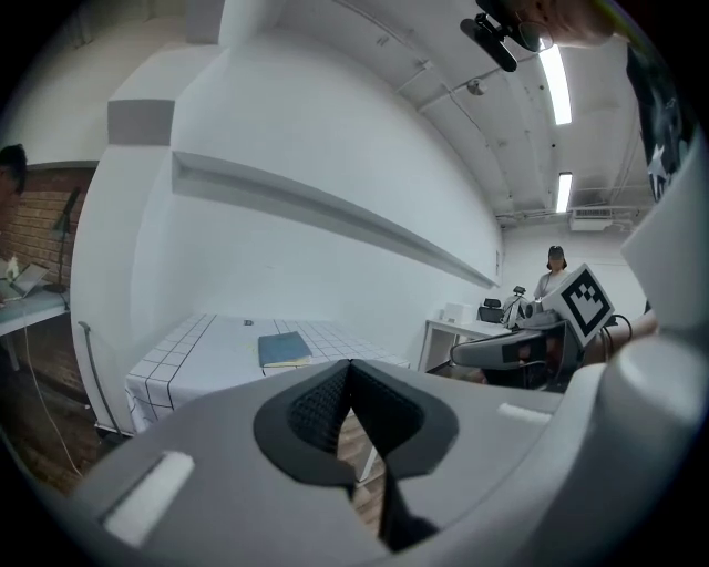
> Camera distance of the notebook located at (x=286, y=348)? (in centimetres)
48.6
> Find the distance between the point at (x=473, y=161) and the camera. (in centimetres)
197.6
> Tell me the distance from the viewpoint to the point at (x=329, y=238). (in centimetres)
99.4
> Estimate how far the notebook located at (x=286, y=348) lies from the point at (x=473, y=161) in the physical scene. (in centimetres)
333.8
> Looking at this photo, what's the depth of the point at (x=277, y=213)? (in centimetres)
81.2
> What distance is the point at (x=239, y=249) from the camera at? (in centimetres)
72.5
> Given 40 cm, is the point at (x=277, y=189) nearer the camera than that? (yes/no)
No
